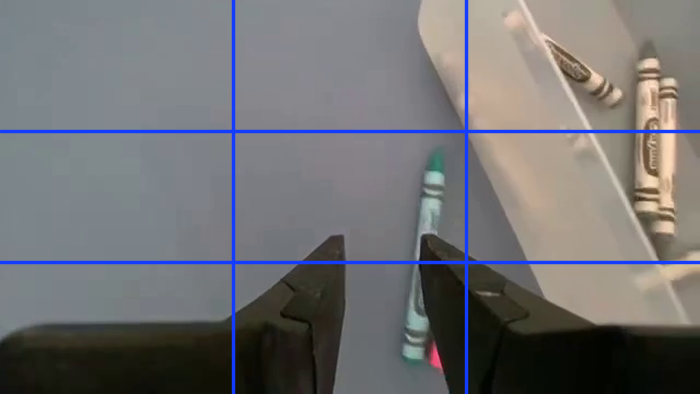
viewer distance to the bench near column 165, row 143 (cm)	15.4
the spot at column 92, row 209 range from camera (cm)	14.7
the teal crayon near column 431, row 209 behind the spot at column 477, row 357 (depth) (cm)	8.5
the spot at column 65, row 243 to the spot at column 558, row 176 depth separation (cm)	2.9
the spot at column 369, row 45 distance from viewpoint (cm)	17.2
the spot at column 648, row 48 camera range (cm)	17.9
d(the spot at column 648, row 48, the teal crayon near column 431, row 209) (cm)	14.2
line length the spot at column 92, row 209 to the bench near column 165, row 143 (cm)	4.0
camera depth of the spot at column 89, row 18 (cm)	16.1
